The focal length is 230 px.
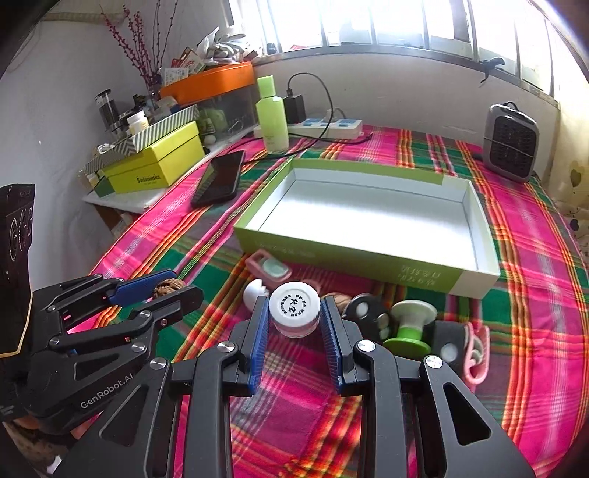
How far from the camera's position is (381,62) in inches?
15.86

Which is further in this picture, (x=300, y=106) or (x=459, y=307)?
(x=300, y=106)

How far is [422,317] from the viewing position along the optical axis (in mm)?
127

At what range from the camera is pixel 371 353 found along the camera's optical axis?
2.87 inches

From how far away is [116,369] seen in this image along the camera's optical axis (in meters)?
0.060

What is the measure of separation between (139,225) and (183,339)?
0.255m

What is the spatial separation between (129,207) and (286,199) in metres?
0.390

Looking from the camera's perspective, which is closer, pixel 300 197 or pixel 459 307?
pixel 459 307

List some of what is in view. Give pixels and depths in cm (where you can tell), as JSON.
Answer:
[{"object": "pink clip", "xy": [270, 267], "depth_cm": 18.5}, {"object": "small white-capped jar", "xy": [294, 309], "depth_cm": 11.2}, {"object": "green-and-white spool", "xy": [410, 327], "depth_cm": 12.6}, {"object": "black cube", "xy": [448, 349], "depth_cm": 11.0}, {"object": "small grey heater", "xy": [511, 142]}]

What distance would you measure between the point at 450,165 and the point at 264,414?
431 mm

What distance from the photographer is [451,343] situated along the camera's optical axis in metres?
0.112

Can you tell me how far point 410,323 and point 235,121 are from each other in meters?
0.658

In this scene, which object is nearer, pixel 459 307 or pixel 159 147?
pixel 459 307

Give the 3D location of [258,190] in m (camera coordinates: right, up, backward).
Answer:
(-0.050, 0.082, -0.321)

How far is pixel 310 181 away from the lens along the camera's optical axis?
30.7 cm

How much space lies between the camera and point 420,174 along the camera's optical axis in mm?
233

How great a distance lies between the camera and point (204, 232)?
0.272 metres

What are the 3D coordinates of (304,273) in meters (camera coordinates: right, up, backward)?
(0.010, -0.023, -0.202)
